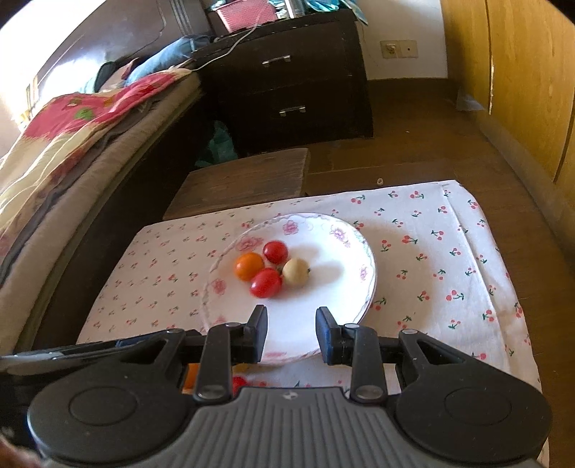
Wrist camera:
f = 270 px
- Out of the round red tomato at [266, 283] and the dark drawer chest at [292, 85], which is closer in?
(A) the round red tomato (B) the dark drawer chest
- (A) the round red tomato
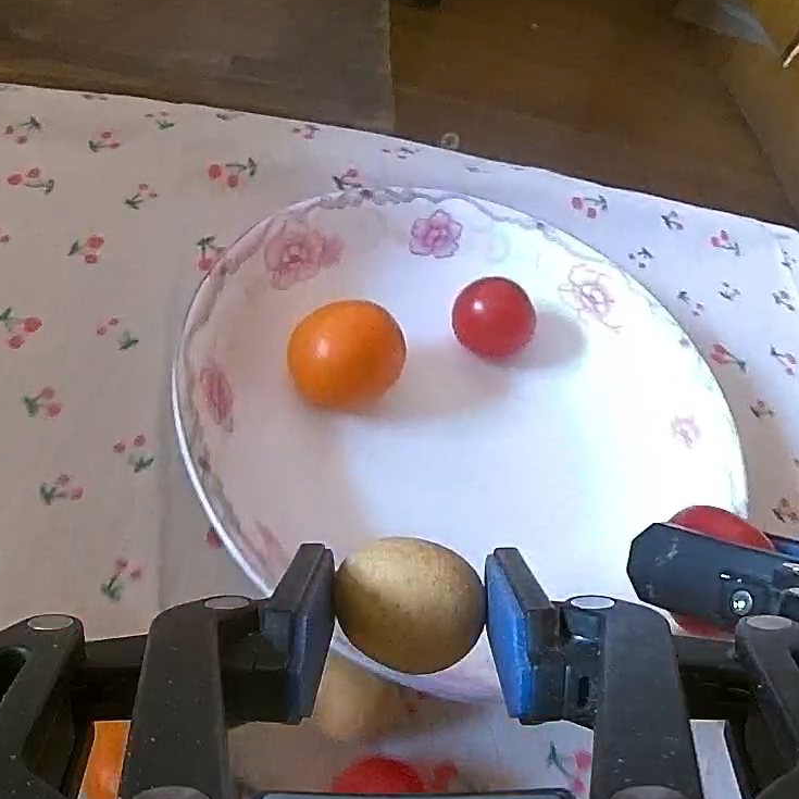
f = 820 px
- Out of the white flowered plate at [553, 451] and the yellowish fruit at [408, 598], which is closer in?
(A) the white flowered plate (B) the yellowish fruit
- (B) the yellowish fruit
